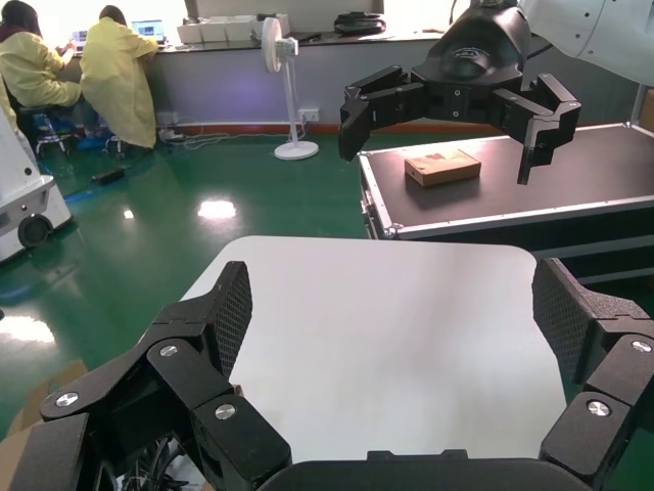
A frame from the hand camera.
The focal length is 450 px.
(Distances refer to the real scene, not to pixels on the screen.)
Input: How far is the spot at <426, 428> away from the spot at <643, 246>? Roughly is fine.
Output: 143 cm
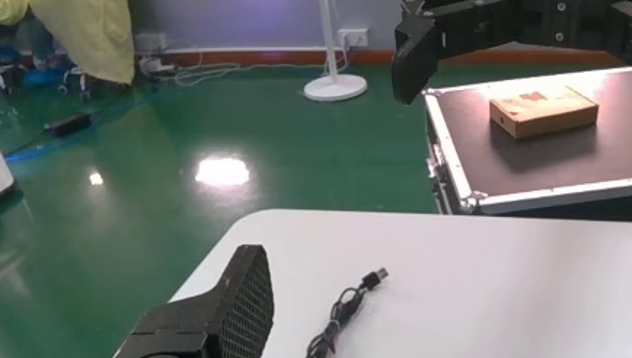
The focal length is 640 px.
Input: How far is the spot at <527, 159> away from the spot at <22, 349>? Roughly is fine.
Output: 150 cm
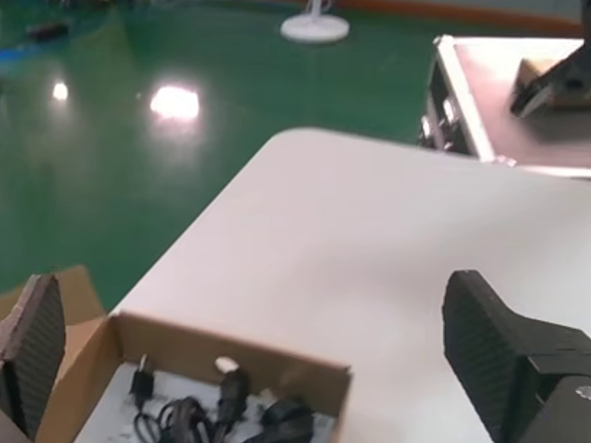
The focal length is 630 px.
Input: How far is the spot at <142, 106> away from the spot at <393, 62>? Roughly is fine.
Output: 124 cm
